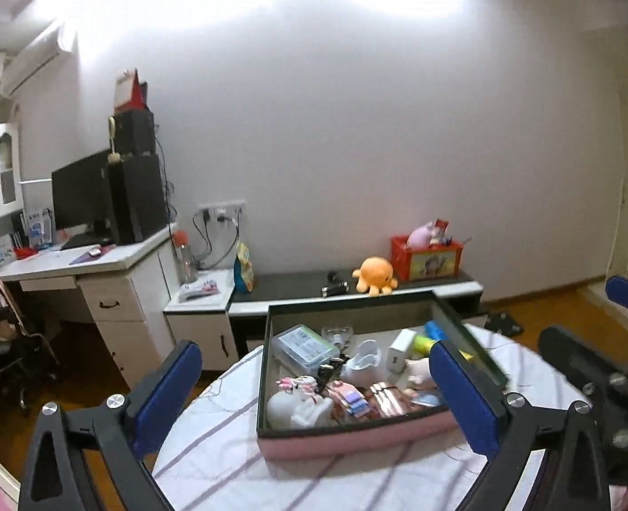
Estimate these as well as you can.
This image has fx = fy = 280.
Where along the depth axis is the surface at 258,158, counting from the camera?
around 124 cm
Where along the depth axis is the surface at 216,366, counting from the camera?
around 117 cm
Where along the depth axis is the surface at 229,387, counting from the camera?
around 33 cm
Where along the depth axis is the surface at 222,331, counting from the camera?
around 110 cm
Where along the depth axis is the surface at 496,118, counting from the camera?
around 122 cm
